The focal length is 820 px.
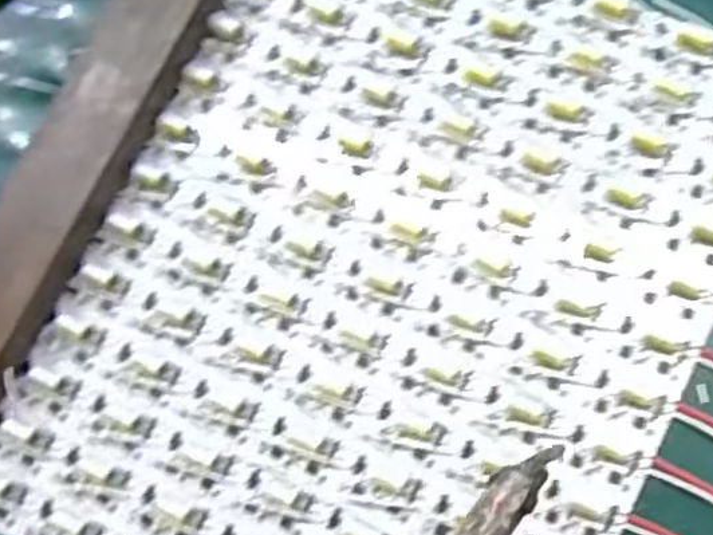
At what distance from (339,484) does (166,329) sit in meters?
0.093

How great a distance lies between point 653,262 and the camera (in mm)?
298

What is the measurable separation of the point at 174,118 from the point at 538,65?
14.6 centimetres

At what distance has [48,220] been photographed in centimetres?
33.2

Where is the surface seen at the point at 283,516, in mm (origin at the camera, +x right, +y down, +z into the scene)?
(-27, 96, 309)

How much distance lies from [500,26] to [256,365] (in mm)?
164

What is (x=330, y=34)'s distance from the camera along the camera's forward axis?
348mm

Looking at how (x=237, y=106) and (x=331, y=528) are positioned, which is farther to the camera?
(x=237, y=106)

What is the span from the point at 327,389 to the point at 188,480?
0.064 m

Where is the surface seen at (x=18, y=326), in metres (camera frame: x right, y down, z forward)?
(-0.126, 0.024, 0.330)

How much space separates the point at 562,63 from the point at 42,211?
8.16 inches

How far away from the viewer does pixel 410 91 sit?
335mm

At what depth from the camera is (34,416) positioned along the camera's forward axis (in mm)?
337

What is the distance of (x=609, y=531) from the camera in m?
0.281

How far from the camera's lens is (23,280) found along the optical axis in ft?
1.084

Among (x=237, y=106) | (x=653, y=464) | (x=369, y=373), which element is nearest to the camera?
(x=653, y=464)

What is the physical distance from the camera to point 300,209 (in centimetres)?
33.4

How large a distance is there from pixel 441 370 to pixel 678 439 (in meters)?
0.092

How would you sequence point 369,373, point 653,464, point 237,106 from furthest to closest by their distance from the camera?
1. point 237,106
2. point 369,373
3. point 653,464

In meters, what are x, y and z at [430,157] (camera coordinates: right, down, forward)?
(0.030, -0.042, 0.326)

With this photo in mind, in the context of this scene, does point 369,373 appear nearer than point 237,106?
Yes

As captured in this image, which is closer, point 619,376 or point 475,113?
point 619,376

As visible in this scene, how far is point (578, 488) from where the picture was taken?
0.287 m
